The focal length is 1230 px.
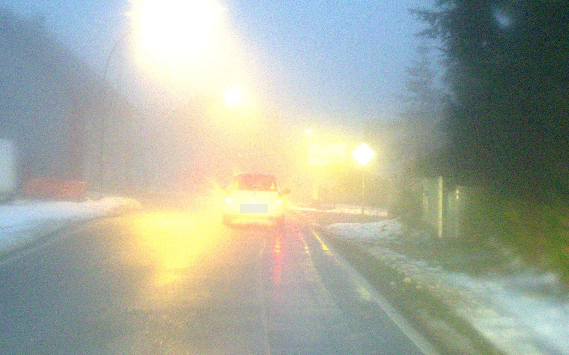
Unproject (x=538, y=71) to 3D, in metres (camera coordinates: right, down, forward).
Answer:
(3.08, -1.28, 14.87)

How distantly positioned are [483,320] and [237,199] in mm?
19516

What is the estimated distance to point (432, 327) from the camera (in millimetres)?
11008

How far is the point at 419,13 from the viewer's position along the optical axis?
67.9ft

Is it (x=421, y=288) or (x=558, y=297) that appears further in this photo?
(x=421, y=288)

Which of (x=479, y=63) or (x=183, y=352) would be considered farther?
(x=479, y=63)

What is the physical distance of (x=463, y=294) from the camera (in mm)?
13360

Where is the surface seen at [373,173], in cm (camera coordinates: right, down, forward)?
(233, -10, 3200)

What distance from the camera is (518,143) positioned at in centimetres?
1534

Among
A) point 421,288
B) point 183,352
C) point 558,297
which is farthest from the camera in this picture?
point 421,288

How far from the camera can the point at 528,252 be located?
15.7 meters

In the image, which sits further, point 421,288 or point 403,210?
point 403,210

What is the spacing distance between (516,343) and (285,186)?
21.1 m

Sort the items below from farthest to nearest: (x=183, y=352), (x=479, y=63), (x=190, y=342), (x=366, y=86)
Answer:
(x=366, y=86) > (x=479, y=63) > (x=190, y=342) > (x=183, y=352)

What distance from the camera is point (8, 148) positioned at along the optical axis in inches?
1775

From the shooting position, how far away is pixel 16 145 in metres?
45.2

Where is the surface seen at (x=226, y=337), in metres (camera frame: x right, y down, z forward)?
(-0.48, 1.32, 10.21)

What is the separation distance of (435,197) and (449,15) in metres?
6.74

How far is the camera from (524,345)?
31.7ft

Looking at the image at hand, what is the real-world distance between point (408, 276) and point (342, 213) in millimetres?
16041

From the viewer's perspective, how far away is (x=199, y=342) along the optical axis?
394 inches

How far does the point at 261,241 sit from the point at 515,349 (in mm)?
21174

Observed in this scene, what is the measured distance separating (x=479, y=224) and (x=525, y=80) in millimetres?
5002
